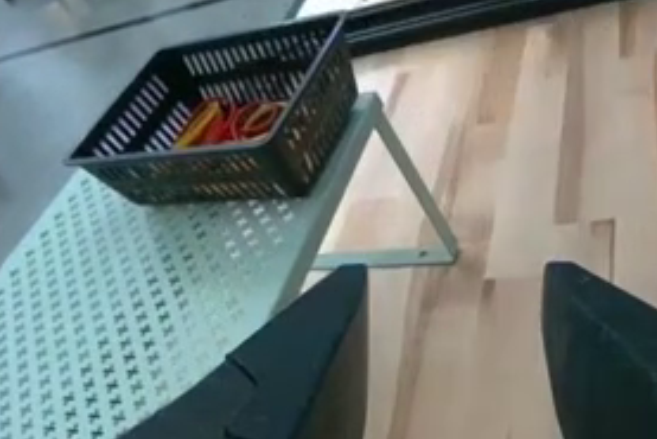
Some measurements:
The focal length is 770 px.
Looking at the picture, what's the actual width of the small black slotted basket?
Something like 17.4 cm.

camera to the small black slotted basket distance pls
The small black slotted basket sits about 47.6 cm away.

